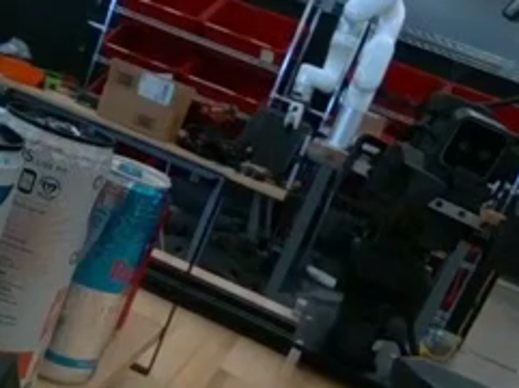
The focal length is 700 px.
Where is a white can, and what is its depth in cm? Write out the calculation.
Pixel: (128, 212)
Edges: (69, 382), (144, 166)
Span in the image = √((144 − 69)² + (382 − 166)²) = 229 px
Actual span ≈ 13.7 cm
Depth = focal length × actual span ÷ span in the image = 700 × 13.7 ÷ 229 = 41.9 cm
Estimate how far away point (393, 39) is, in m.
2.867
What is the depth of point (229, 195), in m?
3.524
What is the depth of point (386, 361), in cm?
74.8
